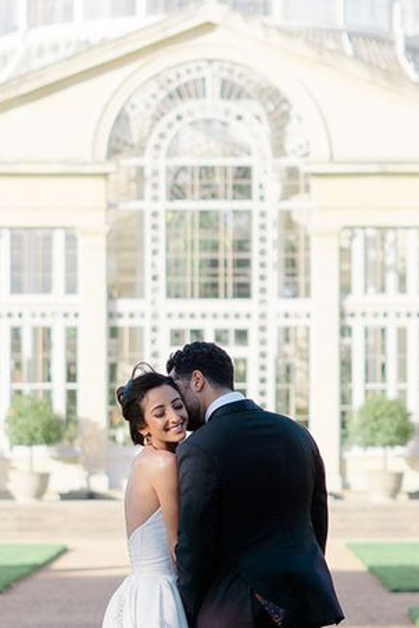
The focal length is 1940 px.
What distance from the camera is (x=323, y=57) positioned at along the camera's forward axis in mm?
32391

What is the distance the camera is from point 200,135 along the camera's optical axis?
33.2 metres

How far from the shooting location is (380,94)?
1276 inches

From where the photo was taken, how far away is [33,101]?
32381 millimetres

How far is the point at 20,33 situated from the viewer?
38.0 meters

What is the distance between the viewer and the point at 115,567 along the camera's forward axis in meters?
21.7

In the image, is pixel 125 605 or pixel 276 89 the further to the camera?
pixel 276 89

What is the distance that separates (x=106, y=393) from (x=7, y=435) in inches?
70.4

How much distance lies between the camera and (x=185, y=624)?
21.0 ft

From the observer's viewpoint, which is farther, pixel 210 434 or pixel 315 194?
pixel 315 194

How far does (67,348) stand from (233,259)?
127 inches

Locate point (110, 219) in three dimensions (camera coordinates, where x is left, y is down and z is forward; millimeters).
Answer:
(1673, -1591, 32815)

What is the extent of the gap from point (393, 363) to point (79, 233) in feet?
18.9

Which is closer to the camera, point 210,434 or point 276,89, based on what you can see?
point 210,434

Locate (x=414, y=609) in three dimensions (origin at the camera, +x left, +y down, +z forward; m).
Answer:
(-1.72, 2.48, 16.27)

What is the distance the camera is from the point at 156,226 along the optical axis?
33063 millimetres

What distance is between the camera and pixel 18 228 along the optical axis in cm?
3231

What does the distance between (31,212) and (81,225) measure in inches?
33.6

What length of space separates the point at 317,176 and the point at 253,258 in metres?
1.92

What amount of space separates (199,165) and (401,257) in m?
3.86

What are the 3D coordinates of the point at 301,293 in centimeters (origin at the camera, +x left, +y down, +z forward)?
(-158, -36, 3339)
